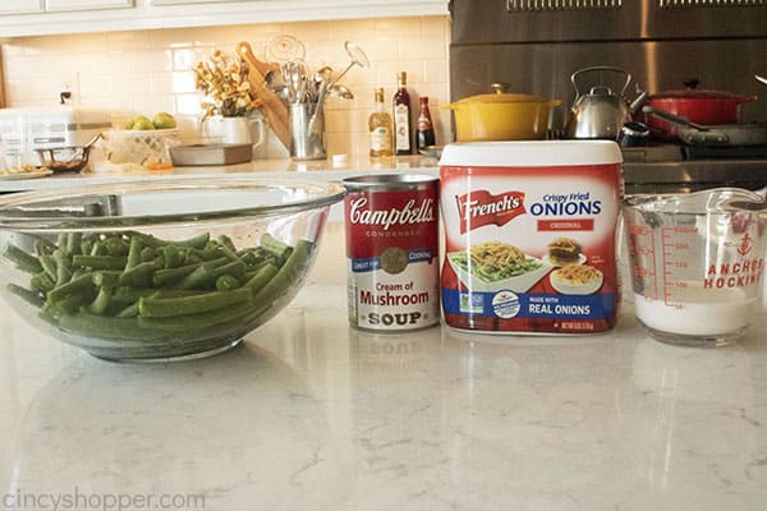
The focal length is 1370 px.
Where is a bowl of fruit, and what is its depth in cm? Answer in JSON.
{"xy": [138, 144], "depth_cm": 391.4}
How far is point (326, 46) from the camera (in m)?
4.101
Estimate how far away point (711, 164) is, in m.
3.408
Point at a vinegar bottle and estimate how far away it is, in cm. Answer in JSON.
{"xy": [402, 116], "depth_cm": 402.4}
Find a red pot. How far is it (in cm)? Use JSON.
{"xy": [694, 107], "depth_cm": 358.5}
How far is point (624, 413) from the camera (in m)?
1.806
